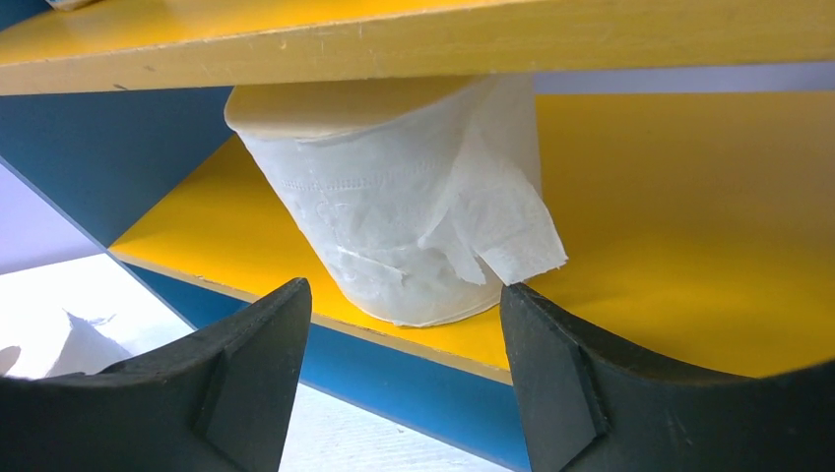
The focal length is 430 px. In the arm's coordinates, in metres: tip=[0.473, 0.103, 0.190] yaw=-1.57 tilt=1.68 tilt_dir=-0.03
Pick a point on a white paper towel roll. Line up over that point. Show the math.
White paper towel roll: at (394, 226)
Going straight down, the gripper lands at: (405, 287)
Offset right in the picture ~ 0.003 m
Offset up in the picture ~ 0.006 m
Picture right, in the arm's axes = (cos(yaw), sin(yaw)) = (cos(-1.57), sin(-1.57)) = (0.001, -1.000)
Picture up, in the arm's axes = (-sin(yaw), cos(yaw)) = (1.000, 0.001)
Move = offset right * picture right + offset up * picture up = 0.003 * (0.001, -1.000) + 0.006 * (1.000, 0.001) = (0.006, -0.003) m
New position = tip + move = (0.473, 0.103) + (0.006, -0.003) = (0.479, 0.100) m
Length of the move = sqrt(0.006**2 + (-0.003)**2) = 0.007 m
Already lined up (within 0.02 m)? 0.007 < 0.02, so yes
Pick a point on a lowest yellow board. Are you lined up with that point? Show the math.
Lowest yellow board: at (689, 197)
Going straight down, the gripper lands at: (405, 287)
Offset right in the picture ~ 0.124 m
Offset up in the picture ~ 0.059 m
Picture right, in the arm's axes = (cos(yaw), sin(yaw)) = (cos(-1.57), sin(-1.57)) = (0.001, -1.000)
Picture up, in the arm's axes = (-sin(yaw), cos(yaw)) = (1.000, 0.001)
Move = offset right * picture right + offset up * picture up = 0.124 * (0.001, -1.000) + 0.059 * (1.000, 0.001) = (0.059, -0.124) m
New position = tip + move = (0.473, 0.103) + (0.059, -0.124) = (0.532, -0.021) m
Length of the move = sqrt(0.059**2 + (-0.124)**2) = 0.137 m
Lined up (within 0.02 m)? 0.137 >= 0.02, so no
